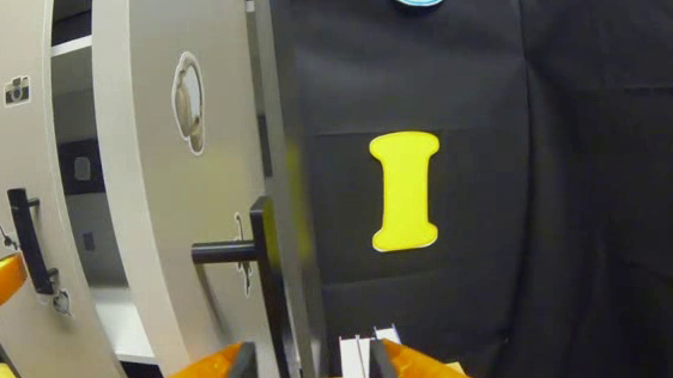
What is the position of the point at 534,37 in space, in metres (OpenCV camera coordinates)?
(0.539, -0.446, 0.854)

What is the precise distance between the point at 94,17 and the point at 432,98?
87.8 centimetres

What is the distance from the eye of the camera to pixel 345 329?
99.5cm

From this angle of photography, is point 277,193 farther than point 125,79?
Yes

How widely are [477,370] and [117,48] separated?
1.345 meters

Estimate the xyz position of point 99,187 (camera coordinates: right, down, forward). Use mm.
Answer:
(-487, 1, 687)

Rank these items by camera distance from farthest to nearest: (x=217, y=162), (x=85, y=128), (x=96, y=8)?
1. (x=85, y=128)
2. (x=217, y=162)
3. (x=96, y=8)

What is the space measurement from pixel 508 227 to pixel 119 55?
1.060m

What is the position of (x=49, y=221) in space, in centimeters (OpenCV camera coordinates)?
(-33.6, 4.9, 36.0)

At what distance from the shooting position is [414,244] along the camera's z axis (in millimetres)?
966

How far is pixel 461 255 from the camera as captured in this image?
99.0 centimetres

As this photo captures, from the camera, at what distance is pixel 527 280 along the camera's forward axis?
0.997 m

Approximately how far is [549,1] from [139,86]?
1.023 m

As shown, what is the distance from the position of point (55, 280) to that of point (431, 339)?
0.989 meters

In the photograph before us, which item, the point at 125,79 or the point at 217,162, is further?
the point at 217,162

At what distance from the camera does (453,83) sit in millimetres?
895

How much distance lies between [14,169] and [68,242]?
125mm

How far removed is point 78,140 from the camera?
2.176ft

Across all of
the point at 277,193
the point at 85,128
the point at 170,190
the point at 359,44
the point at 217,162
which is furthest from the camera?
the point at 359,44

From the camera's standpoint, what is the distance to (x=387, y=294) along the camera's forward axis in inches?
38.84

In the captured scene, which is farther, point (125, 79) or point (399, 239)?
point (399, 239)

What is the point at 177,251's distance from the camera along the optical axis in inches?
5.37

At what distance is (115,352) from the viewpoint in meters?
0.426
